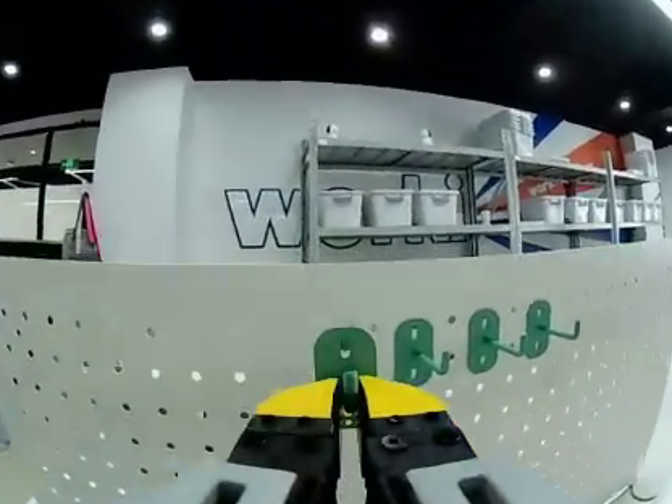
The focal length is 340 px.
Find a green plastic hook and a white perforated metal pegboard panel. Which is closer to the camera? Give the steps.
Green plastic hook: pixel (346, 352), depth ≈ 12.3 cm
White perforated metal pegboard panel: pixel (139, 341), depth ≈ 16.3 cm
Depths: 12.3 < 16.3
Answer: green plastic hook
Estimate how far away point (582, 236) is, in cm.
313.2
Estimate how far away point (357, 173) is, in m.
2.762
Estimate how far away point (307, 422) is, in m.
0.079
